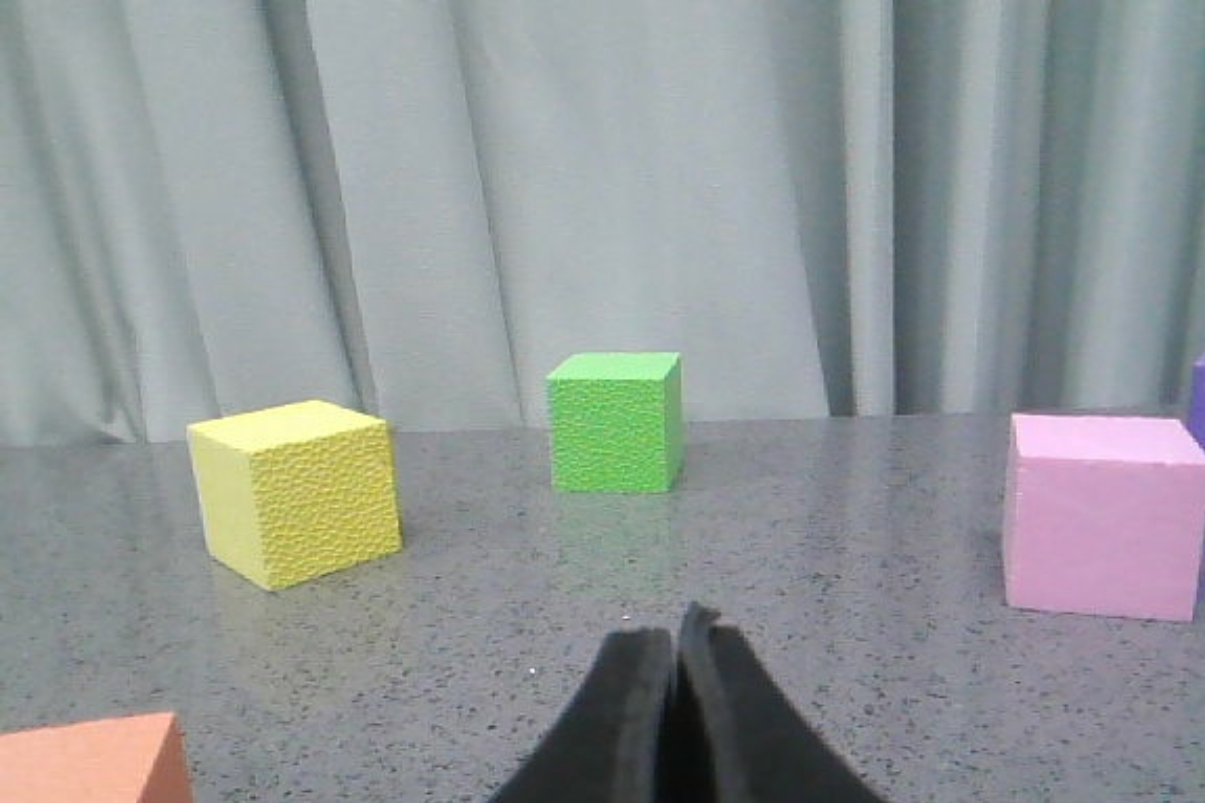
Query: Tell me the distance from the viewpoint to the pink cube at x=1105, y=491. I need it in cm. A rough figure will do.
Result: About 36 cm
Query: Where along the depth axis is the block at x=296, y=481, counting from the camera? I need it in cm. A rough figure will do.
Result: About 42 cm
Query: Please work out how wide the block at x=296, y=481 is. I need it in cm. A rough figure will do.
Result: About 8 cm
